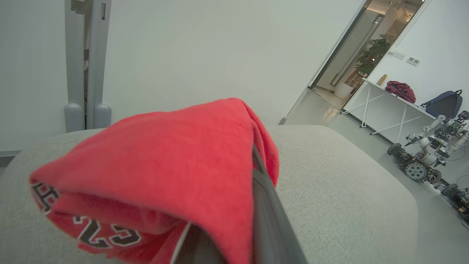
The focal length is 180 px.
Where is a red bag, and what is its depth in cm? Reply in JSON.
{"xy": [400, 91], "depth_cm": 272.9}
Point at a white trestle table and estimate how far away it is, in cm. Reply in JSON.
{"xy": [367, 104], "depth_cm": 314.9}
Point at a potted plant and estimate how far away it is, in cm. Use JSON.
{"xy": [373, 55], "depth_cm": 346.0}
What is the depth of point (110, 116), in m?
0.541
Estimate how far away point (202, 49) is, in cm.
56.5
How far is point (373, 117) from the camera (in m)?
3.064
